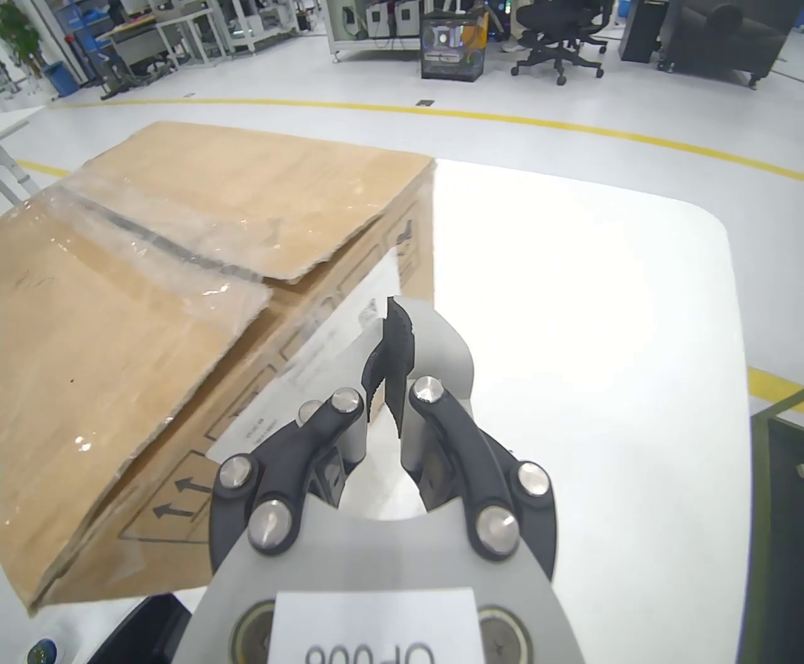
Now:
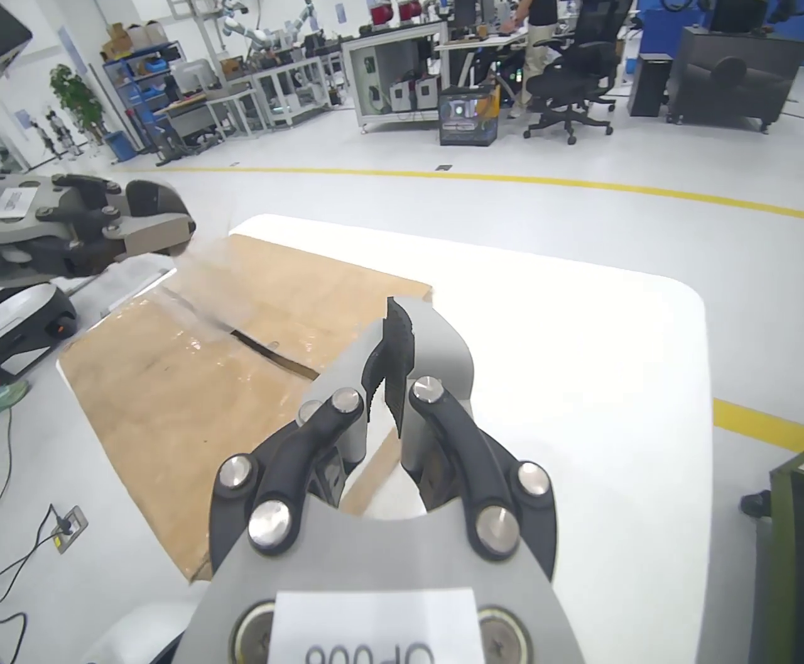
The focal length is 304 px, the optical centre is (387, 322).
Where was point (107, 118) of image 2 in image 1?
[45, 47]
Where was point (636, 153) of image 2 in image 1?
[627, 99]
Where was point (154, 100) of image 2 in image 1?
[97, 25]
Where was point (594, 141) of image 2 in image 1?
[584, 83]
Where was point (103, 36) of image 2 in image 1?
out of view
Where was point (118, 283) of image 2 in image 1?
hidden
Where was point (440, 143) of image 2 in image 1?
[421, 75]
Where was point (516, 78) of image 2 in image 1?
[505, 9]
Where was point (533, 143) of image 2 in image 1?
[521, 81]
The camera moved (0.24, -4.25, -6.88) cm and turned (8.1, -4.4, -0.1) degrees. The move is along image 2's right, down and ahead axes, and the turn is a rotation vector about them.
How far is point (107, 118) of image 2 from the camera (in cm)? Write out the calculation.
Match in image 1: (45, 47)
Lens distortion: too large to triangulate
Estimated depth ≈ 439.6 cm
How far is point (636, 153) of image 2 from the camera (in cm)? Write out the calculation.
Match in image 1: (627, 99)
Lens distortion: too large to triangulate
Estimated depth ≈ 201.4 cm
